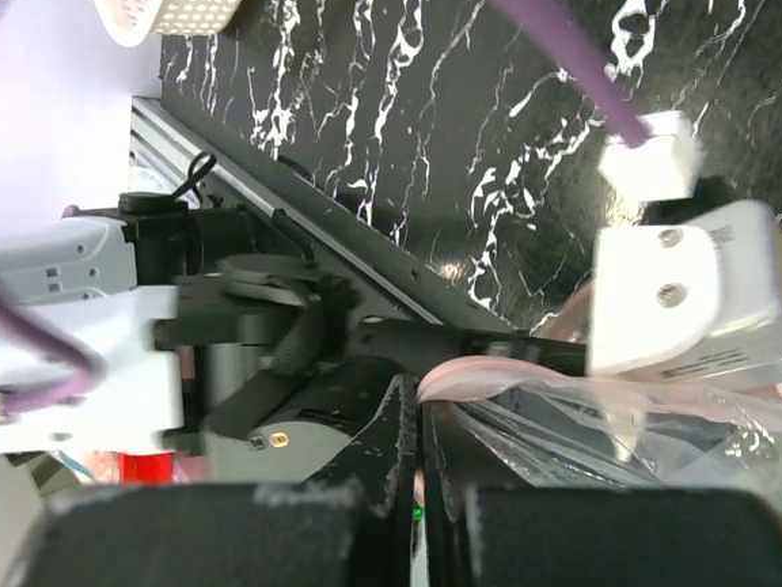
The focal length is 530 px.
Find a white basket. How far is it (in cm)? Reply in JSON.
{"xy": [163, 14], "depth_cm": 43.6}
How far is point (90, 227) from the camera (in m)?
0.38
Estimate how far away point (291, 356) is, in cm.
19.3
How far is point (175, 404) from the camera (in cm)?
21.0
